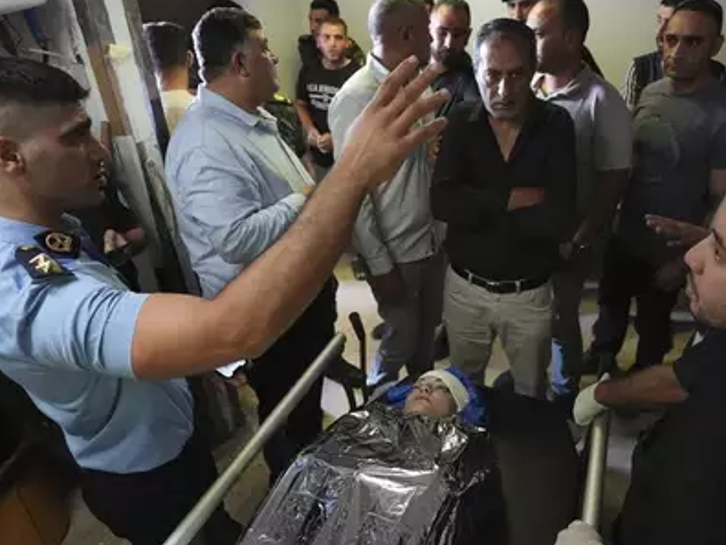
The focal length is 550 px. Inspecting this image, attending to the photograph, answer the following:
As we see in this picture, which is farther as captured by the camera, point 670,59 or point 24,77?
point 670,59

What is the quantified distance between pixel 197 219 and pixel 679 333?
2752mm

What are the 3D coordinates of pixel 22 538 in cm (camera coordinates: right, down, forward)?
(-126, 99, 219)

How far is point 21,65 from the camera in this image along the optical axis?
3.91 feet

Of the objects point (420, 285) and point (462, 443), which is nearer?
point (462, 443)

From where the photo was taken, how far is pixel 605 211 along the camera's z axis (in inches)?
89.3

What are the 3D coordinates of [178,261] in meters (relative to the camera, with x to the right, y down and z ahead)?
(-0.93, -0.06, 2.91)

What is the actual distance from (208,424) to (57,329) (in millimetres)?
1725

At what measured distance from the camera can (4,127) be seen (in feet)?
3.69

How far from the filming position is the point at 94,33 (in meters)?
2.41

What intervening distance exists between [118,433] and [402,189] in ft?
4.40

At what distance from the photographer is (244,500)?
241 centimetres

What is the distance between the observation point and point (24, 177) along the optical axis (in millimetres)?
1169

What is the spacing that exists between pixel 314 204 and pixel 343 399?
209 cm

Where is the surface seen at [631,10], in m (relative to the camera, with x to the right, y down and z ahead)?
(1.85, -1.80, 3.63)

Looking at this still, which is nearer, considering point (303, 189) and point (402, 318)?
point (303, 189)

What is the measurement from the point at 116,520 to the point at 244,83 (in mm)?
1362

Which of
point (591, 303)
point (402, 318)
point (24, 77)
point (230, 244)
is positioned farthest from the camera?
point (591, 303)

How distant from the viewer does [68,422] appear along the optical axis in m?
1.35

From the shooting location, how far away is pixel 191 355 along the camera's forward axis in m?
0.92

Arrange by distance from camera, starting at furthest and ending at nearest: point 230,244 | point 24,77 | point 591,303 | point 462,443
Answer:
point 591,303
point 230,244
point 462,443
point 24,77

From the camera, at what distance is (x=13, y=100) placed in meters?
1.13

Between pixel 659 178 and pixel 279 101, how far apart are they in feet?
7.57
